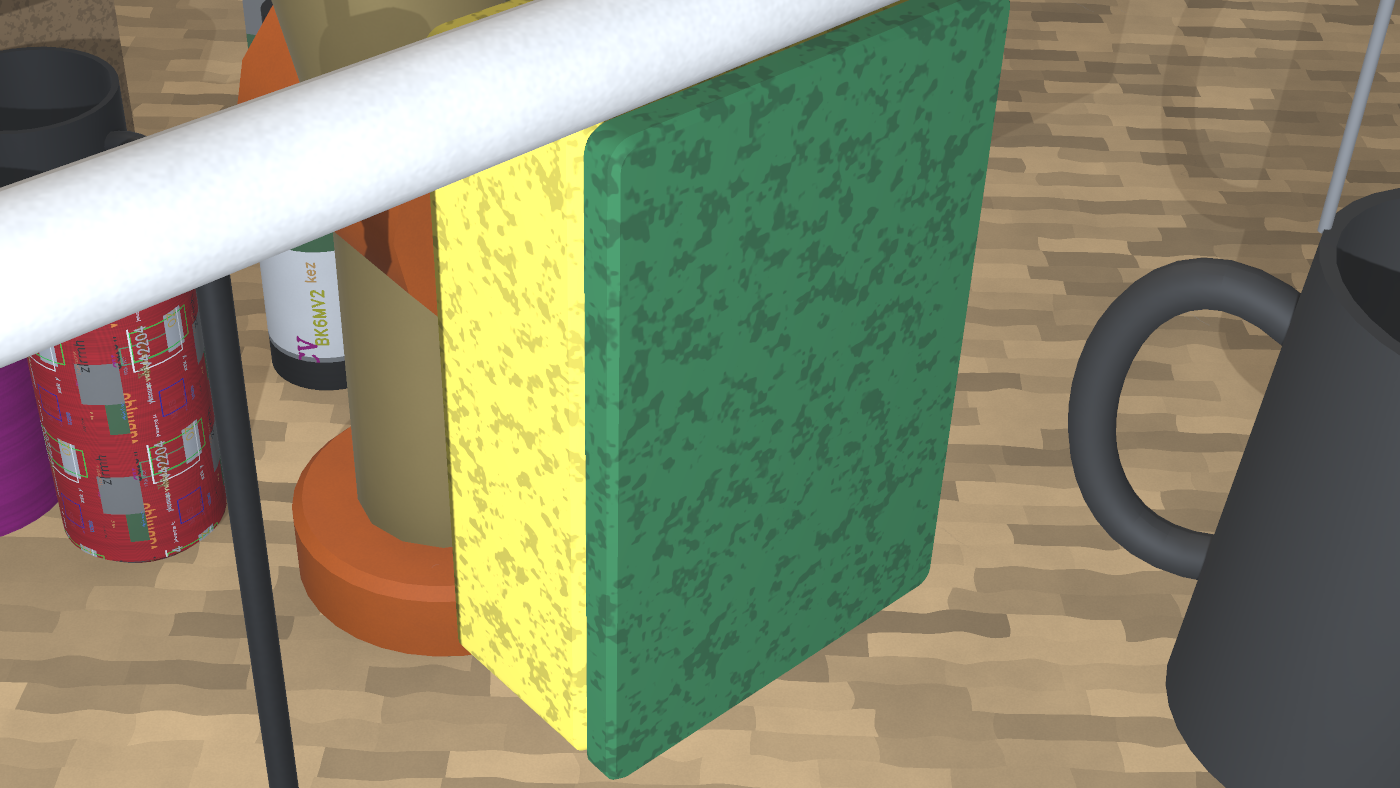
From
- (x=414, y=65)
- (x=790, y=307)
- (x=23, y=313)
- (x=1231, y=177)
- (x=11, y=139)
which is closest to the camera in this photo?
(x=23, y=313)

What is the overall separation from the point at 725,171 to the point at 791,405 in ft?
0.139

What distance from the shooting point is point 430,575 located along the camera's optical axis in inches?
26.59

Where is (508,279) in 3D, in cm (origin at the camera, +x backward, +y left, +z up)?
(-22.4, 2.3, 1.4)

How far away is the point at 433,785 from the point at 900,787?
0.525 feet

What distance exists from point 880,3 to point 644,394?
0.052 m

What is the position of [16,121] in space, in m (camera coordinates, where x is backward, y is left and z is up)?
(-0.871, 0.316, 0.126)

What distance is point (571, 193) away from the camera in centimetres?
20.8

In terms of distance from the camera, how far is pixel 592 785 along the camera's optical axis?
2.117 ft

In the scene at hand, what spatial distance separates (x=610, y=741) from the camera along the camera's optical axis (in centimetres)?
25.3

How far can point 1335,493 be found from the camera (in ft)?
1.091

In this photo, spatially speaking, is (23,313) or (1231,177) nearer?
(23,313)

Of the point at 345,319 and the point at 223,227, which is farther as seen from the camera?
the point at 345,319

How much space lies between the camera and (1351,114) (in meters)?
0.327

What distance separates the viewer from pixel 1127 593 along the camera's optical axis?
733mm

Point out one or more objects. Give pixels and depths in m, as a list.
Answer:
- mug (1290, 519): 0.344 m

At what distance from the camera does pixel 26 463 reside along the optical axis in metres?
0.728
